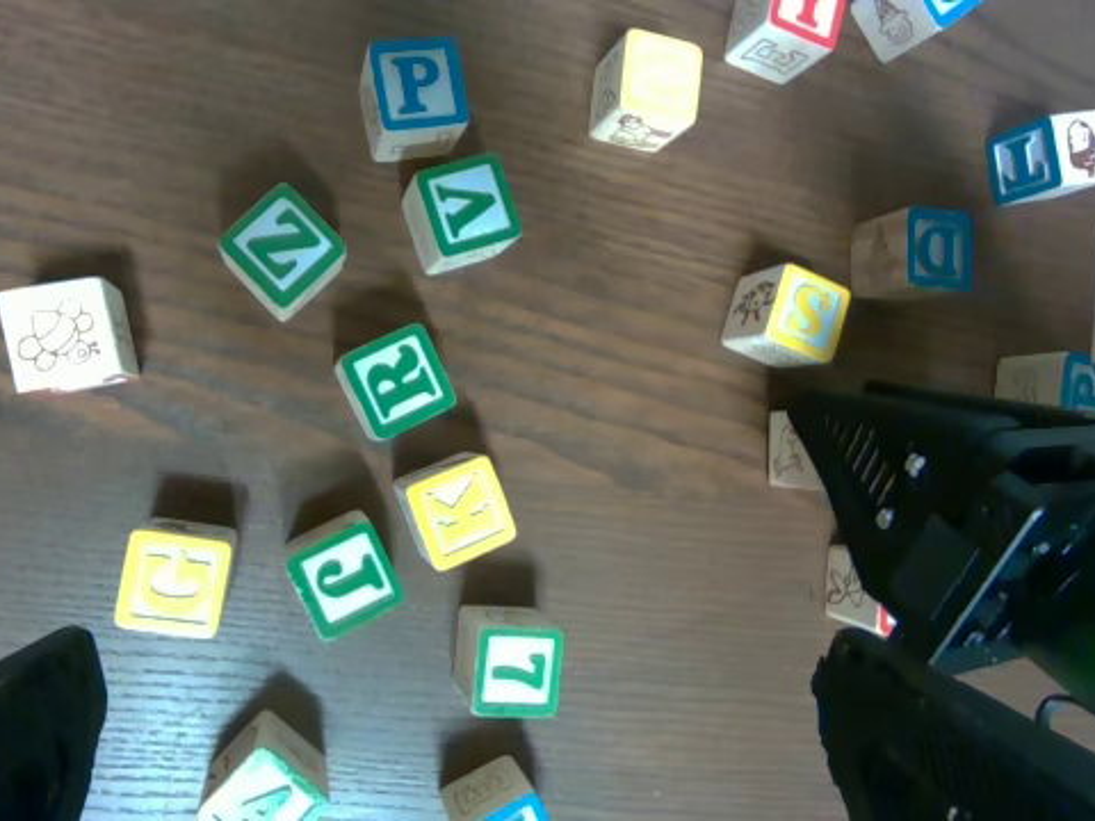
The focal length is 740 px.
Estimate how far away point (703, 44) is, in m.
0.300
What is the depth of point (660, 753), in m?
0.291
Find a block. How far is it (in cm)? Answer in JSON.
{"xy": [649, 71], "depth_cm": 26.2}
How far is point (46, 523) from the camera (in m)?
0.244
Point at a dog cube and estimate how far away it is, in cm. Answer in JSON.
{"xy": [507, 639], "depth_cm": 24.7}
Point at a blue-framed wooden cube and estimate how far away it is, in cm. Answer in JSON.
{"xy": [411, 87], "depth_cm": 24.3}
